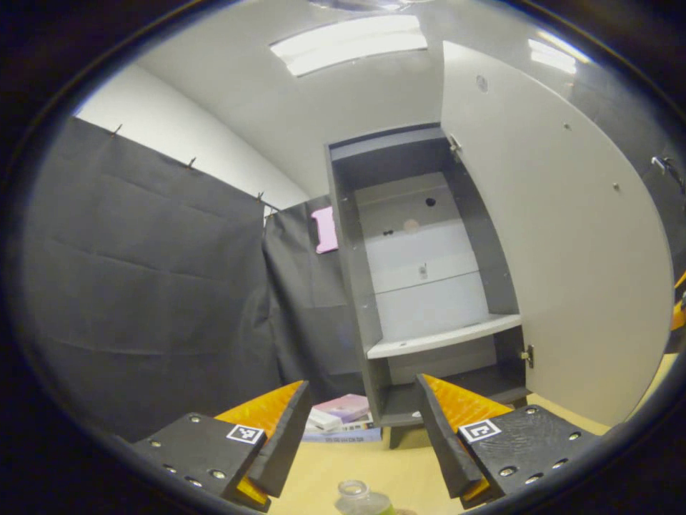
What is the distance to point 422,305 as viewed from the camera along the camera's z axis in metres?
0.668

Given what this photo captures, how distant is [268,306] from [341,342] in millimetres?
450

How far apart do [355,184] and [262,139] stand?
1686 millimetres

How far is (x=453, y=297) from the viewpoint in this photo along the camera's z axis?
25.37 inches

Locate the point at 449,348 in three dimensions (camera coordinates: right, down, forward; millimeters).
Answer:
(315, 308, 576)

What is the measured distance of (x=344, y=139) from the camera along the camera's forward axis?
0.579m

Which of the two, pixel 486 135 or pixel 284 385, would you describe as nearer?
pixel 486 135

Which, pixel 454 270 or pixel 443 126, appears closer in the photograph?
pixel 443 126

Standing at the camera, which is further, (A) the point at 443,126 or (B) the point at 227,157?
(B) the point at 227,157

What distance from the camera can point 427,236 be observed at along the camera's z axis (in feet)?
2.364

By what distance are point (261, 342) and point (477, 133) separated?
1.195 meters

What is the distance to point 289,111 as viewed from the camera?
157.6cm

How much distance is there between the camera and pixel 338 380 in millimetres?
902

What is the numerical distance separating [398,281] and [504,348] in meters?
0.409

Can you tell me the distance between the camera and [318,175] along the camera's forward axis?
262.6cm

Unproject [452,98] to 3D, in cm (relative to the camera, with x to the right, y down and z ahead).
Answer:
(23.9, -40.9, 34.7)

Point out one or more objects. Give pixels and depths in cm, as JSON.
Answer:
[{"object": "dark cabinet", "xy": [419, 286], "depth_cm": 68.7}]

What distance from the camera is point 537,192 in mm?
225
